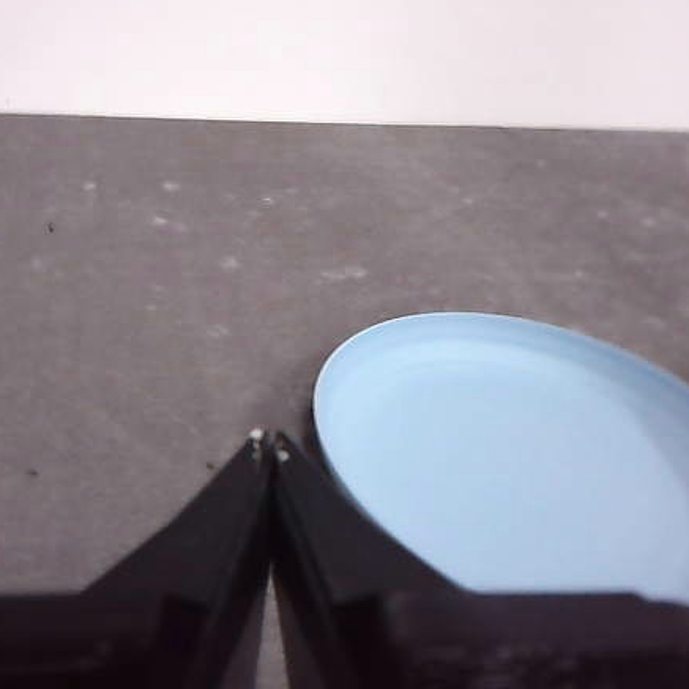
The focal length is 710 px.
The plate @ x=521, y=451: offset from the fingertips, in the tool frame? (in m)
0.118 m right, 0.107 m down and 0.177 m forward
